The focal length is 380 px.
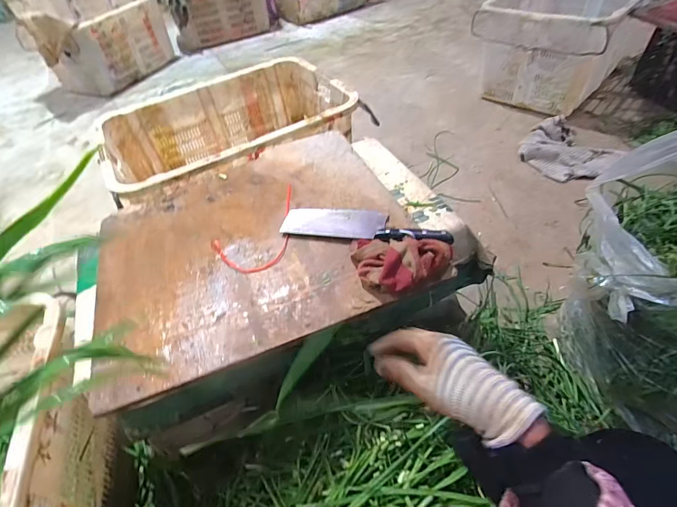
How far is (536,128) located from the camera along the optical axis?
5.109 feet

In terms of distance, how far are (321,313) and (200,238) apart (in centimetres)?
28.1

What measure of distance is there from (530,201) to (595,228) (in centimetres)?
67.6

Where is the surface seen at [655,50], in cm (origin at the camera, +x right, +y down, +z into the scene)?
(143.1, -91.5, 170.5)

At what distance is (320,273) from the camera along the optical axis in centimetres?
59.6

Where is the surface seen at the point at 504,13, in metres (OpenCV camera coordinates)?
(0.686, -0.992, 1.564)

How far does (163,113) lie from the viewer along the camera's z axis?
4.074 ft

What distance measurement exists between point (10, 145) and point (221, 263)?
2.078 meters

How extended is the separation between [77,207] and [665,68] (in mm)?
2593

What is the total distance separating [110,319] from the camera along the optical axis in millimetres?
566

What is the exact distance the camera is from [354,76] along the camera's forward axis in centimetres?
217.5

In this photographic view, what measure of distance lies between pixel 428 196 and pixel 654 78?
1791mm

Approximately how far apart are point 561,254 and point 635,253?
0.568 metres

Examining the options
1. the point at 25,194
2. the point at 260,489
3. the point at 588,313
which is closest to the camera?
the point at 260,489

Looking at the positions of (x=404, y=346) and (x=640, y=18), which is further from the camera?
(x=640, y=18)

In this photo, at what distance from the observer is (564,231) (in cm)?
113.1

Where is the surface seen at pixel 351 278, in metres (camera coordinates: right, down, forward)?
(0.019, 0.038, 0.584)

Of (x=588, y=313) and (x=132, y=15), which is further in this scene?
(x=132, y=15)

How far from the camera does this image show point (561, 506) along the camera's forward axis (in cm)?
28.6

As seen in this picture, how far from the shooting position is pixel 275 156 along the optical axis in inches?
33.21

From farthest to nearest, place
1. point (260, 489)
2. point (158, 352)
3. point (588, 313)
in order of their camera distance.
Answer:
point (588, 313)
point (260, 489)
point (158, 352)

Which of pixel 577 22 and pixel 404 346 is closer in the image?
pixel 404 346

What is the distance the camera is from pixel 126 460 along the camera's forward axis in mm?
727
